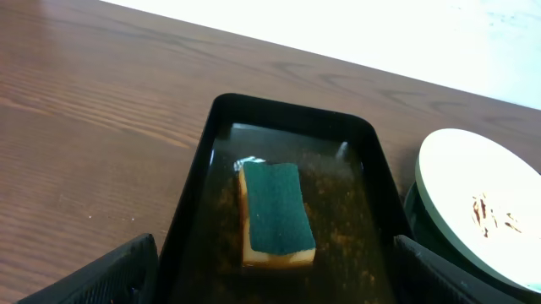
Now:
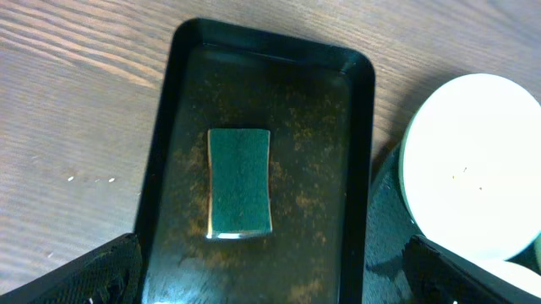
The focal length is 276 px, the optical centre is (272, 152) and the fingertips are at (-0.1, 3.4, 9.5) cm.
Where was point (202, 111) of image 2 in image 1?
[230, 162]
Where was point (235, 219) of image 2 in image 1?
[275, 238]
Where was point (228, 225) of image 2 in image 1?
[268, 243]
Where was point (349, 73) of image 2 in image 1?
[352, 139]
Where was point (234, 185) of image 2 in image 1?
[271, 209]
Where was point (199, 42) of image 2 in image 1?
[228, 117]
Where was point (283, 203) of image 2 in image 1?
[319, 239]
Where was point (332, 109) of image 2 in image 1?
[345, 164]
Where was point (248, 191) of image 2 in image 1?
[286, 213]
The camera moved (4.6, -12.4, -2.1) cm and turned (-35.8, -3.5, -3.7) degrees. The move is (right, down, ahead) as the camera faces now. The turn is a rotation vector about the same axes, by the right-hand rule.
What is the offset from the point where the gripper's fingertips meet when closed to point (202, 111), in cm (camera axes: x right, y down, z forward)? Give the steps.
Same point in image 1: (230, 162)
Lens distortion: small
With the camera's turn undone = (230, 162) rotated by (35.8, 3.5, 3.7) degrees = (247, -34)
Parallax in y = -34 − 111 = -145 px
Pixels from centre = -34 − 152 = -186 px
Depth = (focal length × move down − pixels from centre × move ahead) / parallax = (276 × (-12.4) − (-186) × (-2.1)) / (-145) = (-3422.4 − 390.6) / (-145) = -3813 / (-145) = 26.3 cm
Right of the camera = (x − centre x) × depth / focal length = (202 − 272) × 26.3 / 276 = -6.7 cm
Down from the camera = (y − centre y) × depth / focal length = (111 − 152) × 26.3 / 276 = -3.9 cm
Offset = (right, down, depth) − fingertips = (-6.7, -3.9, 26.3) − (-0.1, 3.4, 9.5) = (-6.6, -7.3, 16.8) cm
Between the fingers? no
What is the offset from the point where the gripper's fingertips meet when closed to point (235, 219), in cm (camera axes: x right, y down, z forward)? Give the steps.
Same point in image 1: (275, 238)
Lens distortion: small
With the camera's turn undone = (275, 238) rotated by (35.8, 3.5, 3.7) degrees = (293, 60)
Parallax in y = 60 − 219 = -159 px
Pixels from centre = 60 − 152 = -92 px
Depth = (focal length × move down − pixels from centre × move ahead) / parallax = (276 × (-12.4) − (-92) × (-2.1)) / (-159) = (-3422.4 − 193.2) / (-159) = -3615.6 / (-159) = 22.7 cm
Right of the camera = (x − centre x) × depth / focal length = (235 − 272) × 22.7 / 276 = -3.0 cm
Down from the camera = (y − centre y) × depth / focal length = (219 − 152) × 22.7 / 276 = 5.5 cm
Offset = (right, down, depth) − fingertips = (-3.0, 5.5, 22.7) − (-0.1, 3.4, 9.5) = (-2.9, 2.1, 13.2) cm
Between the fingers? no
